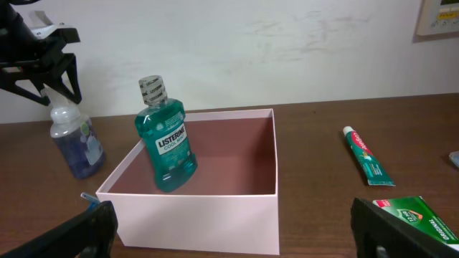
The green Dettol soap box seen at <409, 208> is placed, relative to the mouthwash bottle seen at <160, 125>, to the right in this shot.
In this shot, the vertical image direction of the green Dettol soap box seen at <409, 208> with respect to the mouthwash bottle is down.
